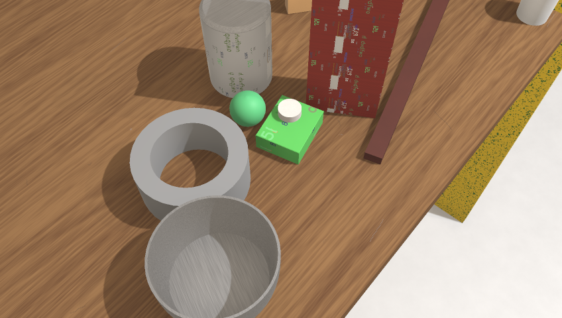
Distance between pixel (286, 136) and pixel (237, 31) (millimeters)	119
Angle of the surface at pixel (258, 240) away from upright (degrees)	17
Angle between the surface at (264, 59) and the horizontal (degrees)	90
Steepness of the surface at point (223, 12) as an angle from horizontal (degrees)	0
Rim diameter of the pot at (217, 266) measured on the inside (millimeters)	109
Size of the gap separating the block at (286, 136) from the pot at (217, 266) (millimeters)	94
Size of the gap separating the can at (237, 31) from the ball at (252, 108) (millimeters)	8
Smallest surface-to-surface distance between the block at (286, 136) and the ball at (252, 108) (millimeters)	6
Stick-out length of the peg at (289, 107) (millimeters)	9
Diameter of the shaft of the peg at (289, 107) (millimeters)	26
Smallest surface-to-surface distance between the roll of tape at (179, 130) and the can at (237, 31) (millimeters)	54
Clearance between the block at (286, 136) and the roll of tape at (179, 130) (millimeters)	18
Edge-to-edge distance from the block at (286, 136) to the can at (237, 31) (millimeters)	30
